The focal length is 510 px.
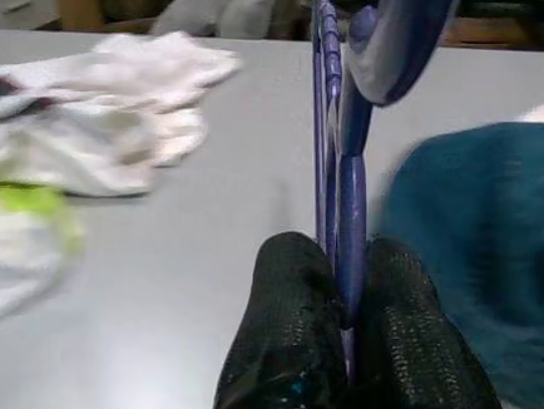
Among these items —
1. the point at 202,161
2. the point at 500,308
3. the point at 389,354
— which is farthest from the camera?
the point at 202,161

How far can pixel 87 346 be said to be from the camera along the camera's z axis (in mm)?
272

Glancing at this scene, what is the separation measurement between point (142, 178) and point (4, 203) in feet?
0.31

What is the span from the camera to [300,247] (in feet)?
0.27

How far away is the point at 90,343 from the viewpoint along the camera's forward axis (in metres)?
0.27

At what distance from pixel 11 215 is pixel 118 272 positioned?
0.07 m

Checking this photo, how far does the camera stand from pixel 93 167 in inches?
14.97

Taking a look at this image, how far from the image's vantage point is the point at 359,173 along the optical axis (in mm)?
82

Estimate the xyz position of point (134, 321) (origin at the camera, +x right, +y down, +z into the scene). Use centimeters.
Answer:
(-7.8, 6.7, 28.7)

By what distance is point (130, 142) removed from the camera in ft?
1.27

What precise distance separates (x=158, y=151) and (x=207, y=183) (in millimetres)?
52

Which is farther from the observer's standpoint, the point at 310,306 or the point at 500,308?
the point at 500,308

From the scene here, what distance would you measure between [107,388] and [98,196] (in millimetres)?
174

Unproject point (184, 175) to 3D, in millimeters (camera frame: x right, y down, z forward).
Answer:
(-72, -24, 420)

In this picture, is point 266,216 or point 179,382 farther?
point 266,216

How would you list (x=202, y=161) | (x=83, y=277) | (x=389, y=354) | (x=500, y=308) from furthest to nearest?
1. (x=202, y=161)
2. (x=83, y=277)
3. (x=500, y=308)
4. (x=389, y=354)

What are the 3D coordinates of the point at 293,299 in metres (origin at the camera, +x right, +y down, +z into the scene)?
(0.003, 0.013, 0.070)

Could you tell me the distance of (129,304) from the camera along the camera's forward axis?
298mm

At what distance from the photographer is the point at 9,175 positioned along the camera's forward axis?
345 millimetres

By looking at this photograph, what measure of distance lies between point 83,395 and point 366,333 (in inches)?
8.66

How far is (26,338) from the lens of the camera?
0.907ft

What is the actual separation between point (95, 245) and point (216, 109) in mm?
229
